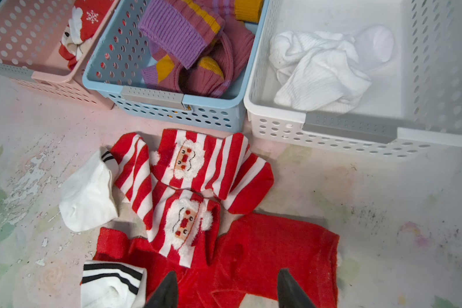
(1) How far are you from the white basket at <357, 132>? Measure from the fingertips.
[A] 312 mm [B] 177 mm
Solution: B
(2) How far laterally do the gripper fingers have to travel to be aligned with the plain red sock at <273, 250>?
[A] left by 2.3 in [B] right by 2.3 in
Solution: B
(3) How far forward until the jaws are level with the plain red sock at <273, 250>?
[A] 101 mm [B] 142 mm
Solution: A
